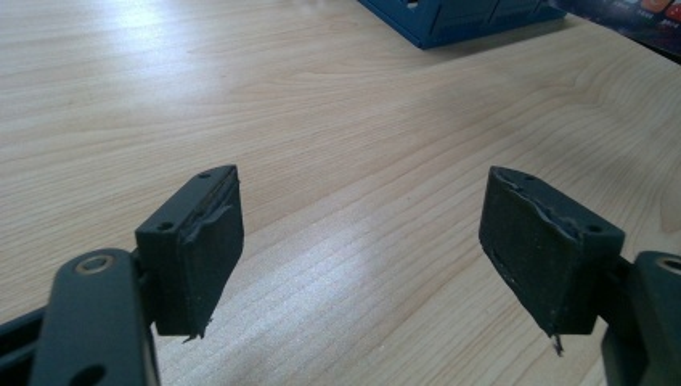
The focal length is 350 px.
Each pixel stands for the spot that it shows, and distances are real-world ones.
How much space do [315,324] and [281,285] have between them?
23 mm

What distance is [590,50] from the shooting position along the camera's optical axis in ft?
1.235

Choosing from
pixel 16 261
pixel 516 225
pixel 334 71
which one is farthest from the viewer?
pixel 334 71

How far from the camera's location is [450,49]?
326 mm

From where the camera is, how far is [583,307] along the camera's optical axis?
74 millimetres

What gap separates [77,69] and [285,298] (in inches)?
8.04

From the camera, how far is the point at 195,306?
7.7 cm

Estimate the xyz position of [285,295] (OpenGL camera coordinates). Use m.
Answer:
(-0.025, -0.045, -0.155)

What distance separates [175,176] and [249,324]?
0.090m

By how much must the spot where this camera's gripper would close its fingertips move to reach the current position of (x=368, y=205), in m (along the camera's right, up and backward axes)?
(0.011, -0.011, -0.087)

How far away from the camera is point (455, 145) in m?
0.239

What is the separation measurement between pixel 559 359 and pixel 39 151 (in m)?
0.275

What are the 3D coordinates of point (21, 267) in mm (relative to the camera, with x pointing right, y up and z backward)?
(-133, -31, -144)

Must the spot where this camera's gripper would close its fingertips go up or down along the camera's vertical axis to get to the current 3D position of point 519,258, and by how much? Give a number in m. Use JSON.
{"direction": "down", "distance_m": 0.021}

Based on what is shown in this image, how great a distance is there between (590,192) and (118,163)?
11.43 inches

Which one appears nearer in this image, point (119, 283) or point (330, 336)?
point (119, 283)

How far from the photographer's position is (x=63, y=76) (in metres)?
0.218

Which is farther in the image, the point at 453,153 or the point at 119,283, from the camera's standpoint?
the point at 453,153

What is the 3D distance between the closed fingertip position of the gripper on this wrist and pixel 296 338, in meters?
0.078

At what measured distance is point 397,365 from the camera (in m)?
0.145

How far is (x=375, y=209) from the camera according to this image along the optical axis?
0.193m

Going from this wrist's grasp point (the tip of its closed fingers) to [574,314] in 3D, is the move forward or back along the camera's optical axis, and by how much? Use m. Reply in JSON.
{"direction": "back", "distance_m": 0.033}

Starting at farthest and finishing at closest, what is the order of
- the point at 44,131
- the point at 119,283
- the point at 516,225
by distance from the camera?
the point at 44,131
the point at 516,225
the point at 119,283

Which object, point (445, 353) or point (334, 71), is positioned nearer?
point (445, 353)

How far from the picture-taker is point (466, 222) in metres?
0.198

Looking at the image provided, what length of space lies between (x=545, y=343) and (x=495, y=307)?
26mm

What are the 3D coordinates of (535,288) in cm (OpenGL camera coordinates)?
(4.6, -2.3, -8.2)
